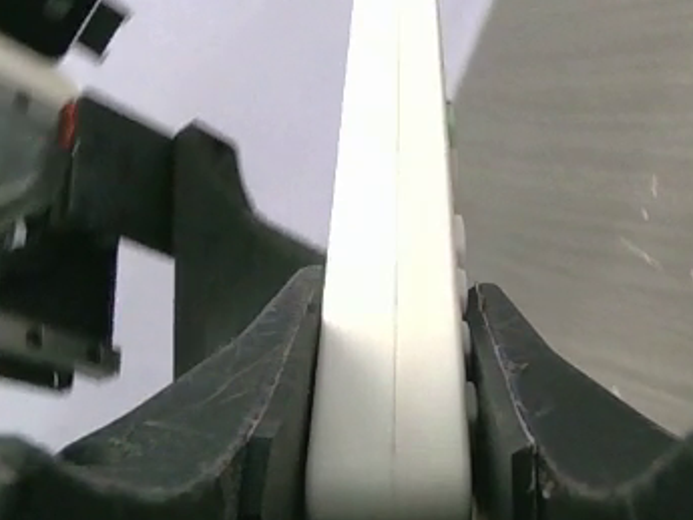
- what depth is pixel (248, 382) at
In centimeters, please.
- about 9.9 cm
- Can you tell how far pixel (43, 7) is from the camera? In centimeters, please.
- about 30.3 cm
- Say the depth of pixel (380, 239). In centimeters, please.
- about 12.9 cm
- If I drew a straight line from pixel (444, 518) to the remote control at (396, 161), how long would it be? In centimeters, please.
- about 6.5 cm
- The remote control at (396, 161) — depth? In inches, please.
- about 5.7 in
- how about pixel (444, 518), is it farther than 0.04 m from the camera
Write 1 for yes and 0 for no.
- 1
